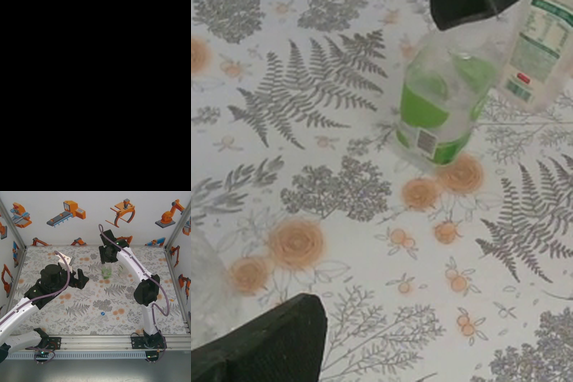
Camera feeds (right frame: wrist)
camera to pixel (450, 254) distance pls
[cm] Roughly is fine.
45
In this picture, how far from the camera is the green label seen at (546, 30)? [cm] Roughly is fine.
44
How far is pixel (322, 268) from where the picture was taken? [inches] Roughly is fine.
17
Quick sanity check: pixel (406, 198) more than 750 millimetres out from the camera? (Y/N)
N
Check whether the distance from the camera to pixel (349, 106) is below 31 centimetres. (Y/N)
N
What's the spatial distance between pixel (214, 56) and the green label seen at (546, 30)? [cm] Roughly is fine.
28
